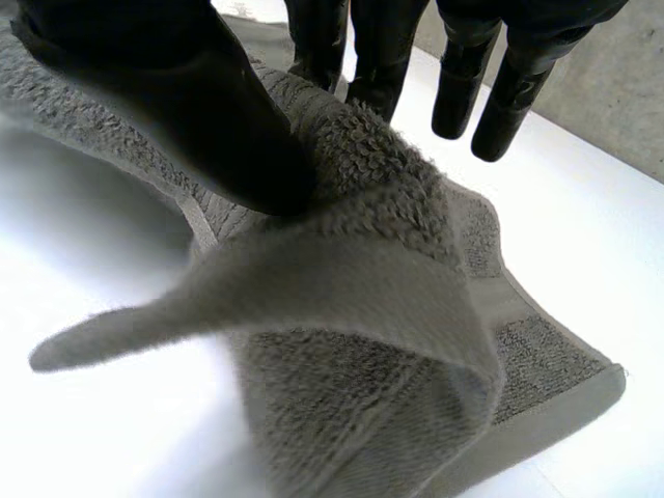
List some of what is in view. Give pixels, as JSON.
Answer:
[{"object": "towel", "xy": [374, 301]}]

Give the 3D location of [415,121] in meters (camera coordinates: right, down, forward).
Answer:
(0.120, -0.171, 0.563)

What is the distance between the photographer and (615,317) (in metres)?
0.38

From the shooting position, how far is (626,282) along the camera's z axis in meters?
0.41

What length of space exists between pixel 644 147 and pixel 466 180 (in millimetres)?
293

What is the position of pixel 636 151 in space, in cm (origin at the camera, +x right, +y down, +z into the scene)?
(43.7, -13.3, 57.3)

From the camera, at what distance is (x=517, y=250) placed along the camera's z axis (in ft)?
1.37

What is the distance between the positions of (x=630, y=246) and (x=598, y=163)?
177 mm

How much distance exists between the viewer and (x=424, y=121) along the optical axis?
1.866 feet

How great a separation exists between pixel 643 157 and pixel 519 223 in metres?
0.29

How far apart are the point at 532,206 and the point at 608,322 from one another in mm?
148

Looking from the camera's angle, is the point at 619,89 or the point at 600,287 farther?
the point at 619,89

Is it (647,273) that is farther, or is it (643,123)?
(643,123)

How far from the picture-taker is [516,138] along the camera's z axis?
577 millimetres

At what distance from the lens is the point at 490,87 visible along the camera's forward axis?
0.70m

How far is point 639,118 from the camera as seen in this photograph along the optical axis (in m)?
0.56

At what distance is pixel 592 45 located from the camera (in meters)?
0.58

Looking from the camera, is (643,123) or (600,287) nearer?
(600,287)
